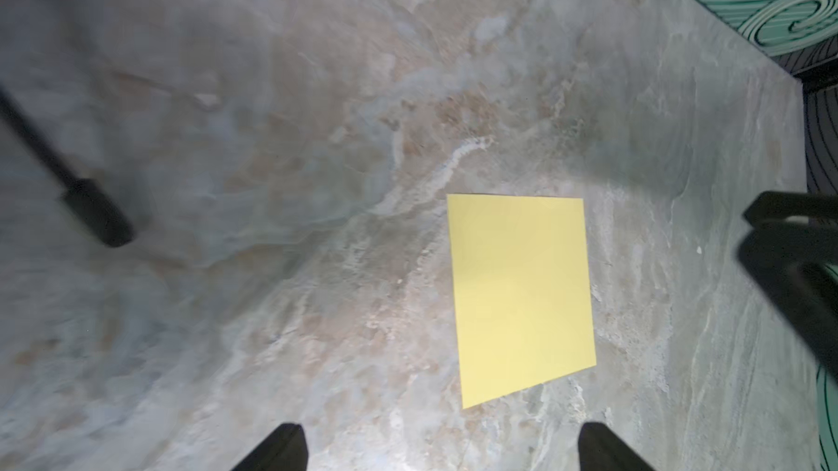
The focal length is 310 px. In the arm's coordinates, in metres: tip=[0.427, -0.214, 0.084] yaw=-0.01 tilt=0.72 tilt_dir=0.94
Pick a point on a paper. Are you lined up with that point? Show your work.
Paper: at (516, 237)
Where the gripper would land if it went straight down: (374, 378)
Error right in the image ≈ 0.094 m
Error up in the image ≈ 0.076 m
Image right, in the arm's axes = (cos(yaw), sin(yaw)) = (cos(-0.01), sin(-0.01)) = (1.000, -0.010)
Image up, in the arm's axes = (-sin(yaw), cos(yaw)) = (0.010, 1.000)
Move = error right × image right + error up × image up = 0.094 × (1.000, -0.010) + 0.076 × (0.010, 1.000) = (0.095, 0.075) m
New position = tip + move = (0.427, -0.214) + (0.095, 0.075) = (0.522, -0.139) m
Distance to move = √(0.095² + 0.075²) = 0.121 m
Lined up (within 0.02 m)? 0.121 ≥ 0.02, so no
